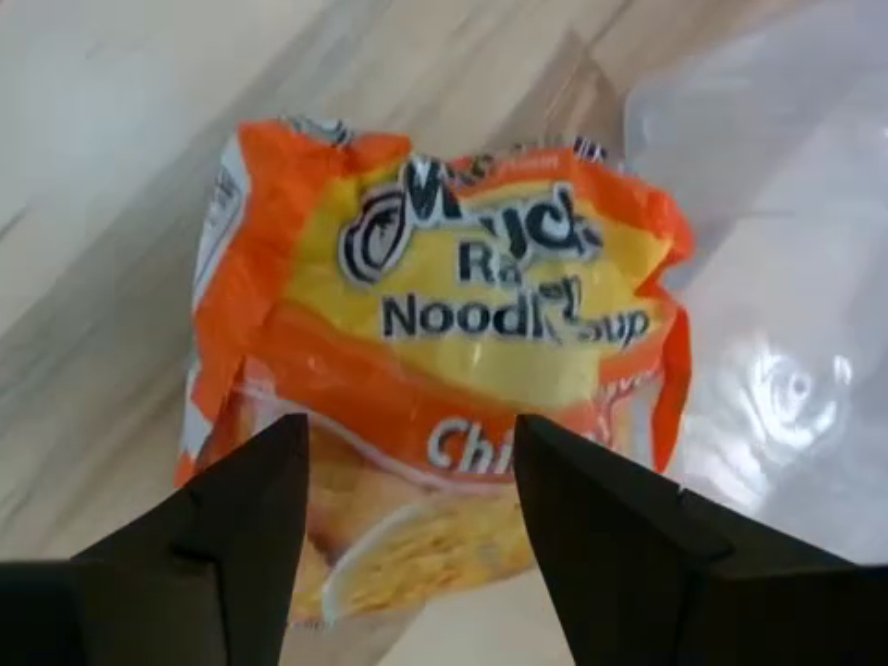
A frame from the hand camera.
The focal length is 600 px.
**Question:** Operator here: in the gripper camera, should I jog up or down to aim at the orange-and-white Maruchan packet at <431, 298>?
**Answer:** up

